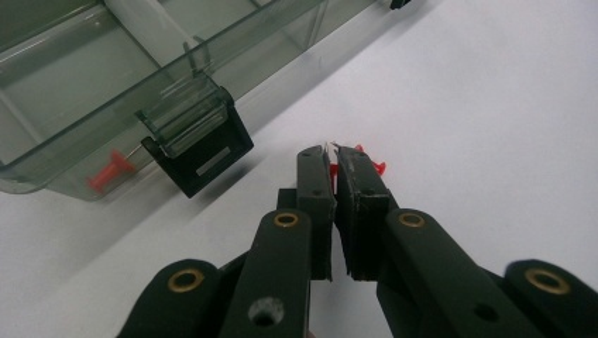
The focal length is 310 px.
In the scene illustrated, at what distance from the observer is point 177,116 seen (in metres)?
0.08

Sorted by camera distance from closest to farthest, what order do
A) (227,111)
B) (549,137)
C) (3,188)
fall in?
(3,188)
(227,111)
(549,137)

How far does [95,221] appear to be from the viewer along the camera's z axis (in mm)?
98

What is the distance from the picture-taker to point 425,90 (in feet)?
0.44

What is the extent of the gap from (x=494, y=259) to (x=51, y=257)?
0.15 metres

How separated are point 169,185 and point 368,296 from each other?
78 mm

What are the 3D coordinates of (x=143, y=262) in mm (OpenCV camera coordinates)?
(-49, 30, 97)

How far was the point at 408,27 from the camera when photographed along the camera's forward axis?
0.14m

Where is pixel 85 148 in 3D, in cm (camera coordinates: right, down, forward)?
(-4.8, -0.5, 6.8)

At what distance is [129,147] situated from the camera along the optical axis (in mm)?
81

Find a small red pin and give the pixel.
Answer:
(380, 169)

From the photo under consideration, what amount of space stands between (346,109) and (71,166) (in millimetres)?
93

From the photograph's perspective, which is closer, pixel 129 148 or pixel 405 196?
pixel 129 148

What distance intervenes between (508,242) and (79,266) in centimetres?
15.3

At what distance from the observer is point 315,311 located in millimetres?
100

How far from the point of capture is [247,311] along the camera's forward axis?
4.6cm

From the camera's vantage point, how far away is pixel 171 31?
0.08 m

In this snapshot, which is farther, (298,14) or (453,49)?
(453,49)
